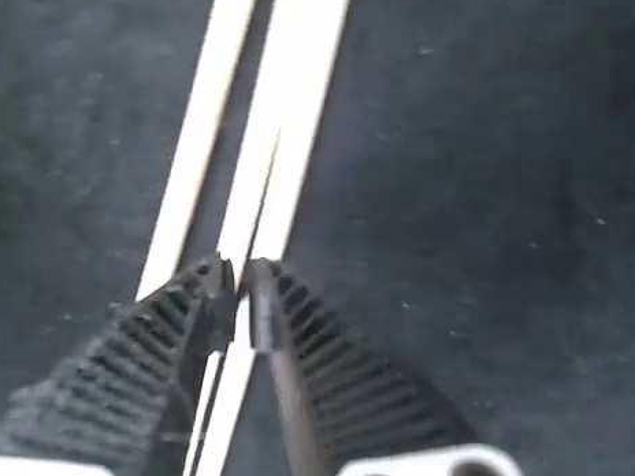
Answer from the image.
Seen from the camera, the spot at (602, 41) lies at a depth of 5 in.
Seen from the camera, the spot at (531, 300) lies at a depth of 6 in.
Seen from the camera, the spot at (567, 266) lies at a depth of 6 in.
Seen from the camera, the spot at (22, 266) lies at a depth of 6 in.
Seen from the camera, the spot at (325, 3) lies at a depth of 5 in.
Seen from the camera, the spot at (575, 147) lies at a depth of 6 in.
